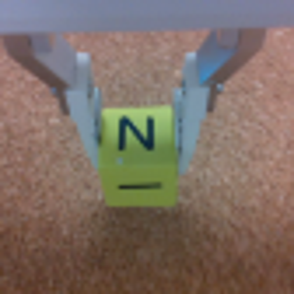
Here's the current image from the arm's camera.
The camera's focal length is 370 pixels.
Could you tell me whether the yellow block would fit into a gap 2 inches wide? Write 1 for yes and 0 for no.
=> 1
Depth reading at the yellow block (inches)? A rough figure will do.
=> 7 inches
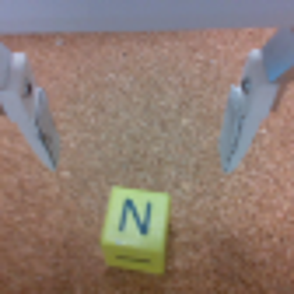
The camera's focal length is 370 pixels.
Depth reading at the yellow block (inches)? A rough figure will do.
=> 8 inches
